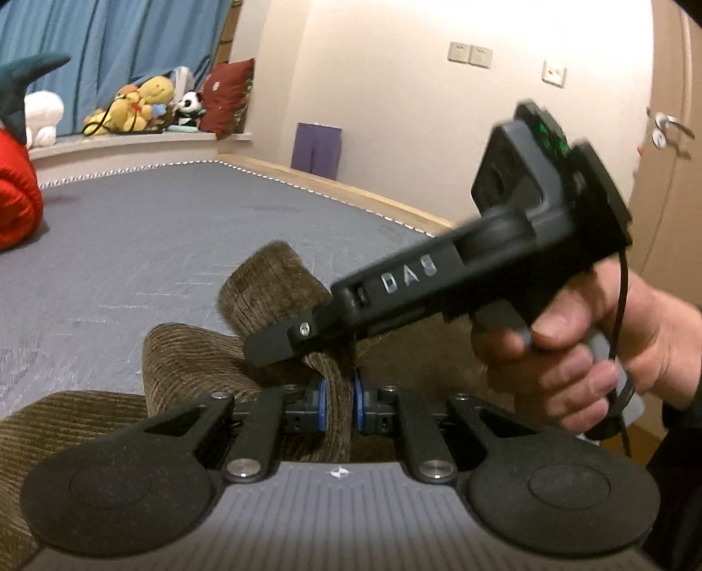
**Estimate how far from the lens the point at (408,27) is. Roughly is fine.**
Close to 102 cm.

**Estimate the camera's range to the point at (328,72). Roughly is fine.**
Roughly 130 cm from the viewpoint.

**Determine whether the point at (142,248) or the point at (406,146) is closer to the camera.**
The point at (142,248) is nearer the lens.

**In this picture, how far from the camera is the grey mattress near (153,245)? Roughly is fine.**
It's about 52 cm away.

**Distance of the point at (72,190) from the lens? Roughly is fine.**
It's roughly 74 cm from the lens.

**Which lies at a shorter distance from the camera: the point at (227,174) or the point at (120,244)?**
The point at (120,244).

